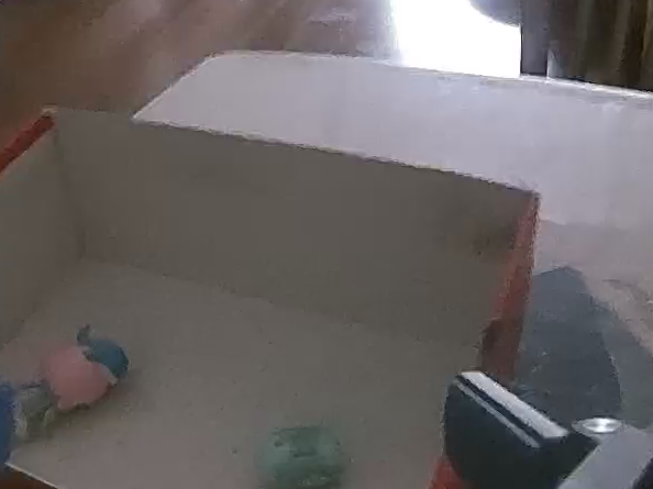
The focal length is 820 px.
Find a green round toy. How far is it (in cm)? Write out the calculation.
Pixel: (303, 457)
Opposite edges: (260, 464), (345, 458)
Size in pixels = sqrt((345 - 260)**2 + (464 - 458)**2) = 85 px
Actual size ~ 4.0 cm
Distance from the camera = focal length * actual size / size in pixels = 820 * 4.0 / 85 = 38.6 cm
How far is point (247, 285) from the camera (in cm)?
47.4
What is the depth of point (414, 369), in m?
0.42
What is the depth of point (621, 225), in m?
0.49
